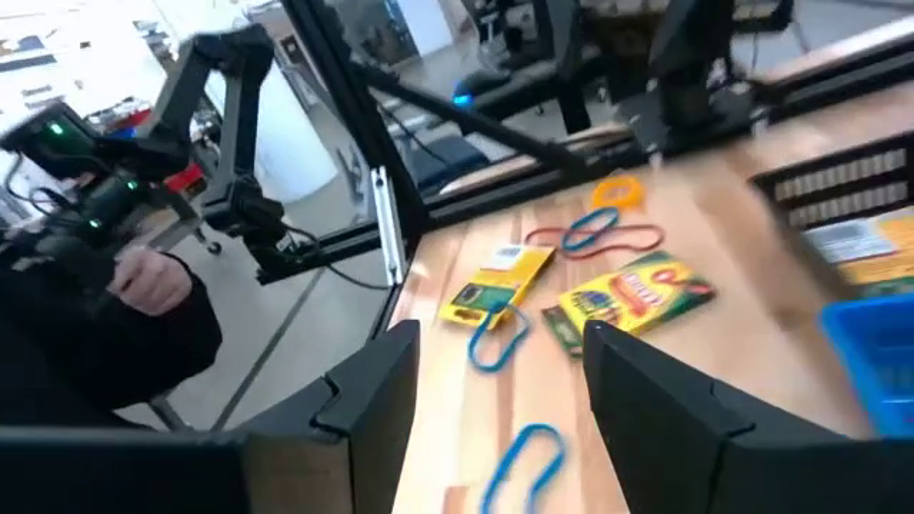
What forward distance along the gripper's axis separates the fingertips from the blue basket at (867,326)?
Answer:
About 3.9 inches along the axis.
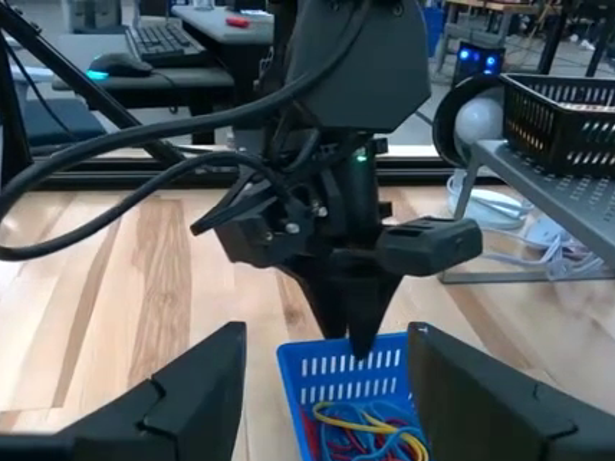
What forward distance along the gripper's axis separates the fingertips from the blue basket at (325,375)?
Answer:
About 7.5 inches along the axis.
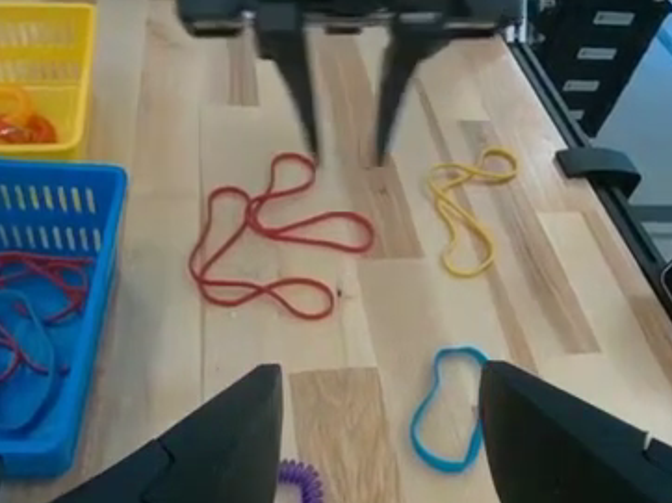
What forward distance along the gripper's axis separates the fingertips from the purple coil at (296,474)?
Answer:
About 4.8 inches along the axis.
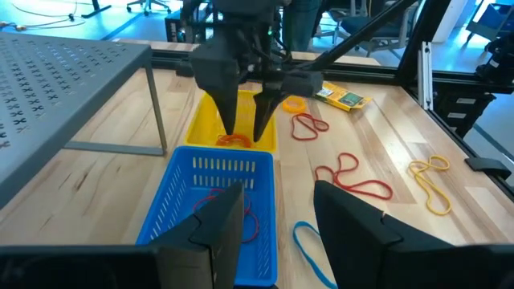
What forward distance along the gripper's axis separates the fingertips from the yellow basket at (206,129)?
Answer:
About 11.2 inches along the axis.
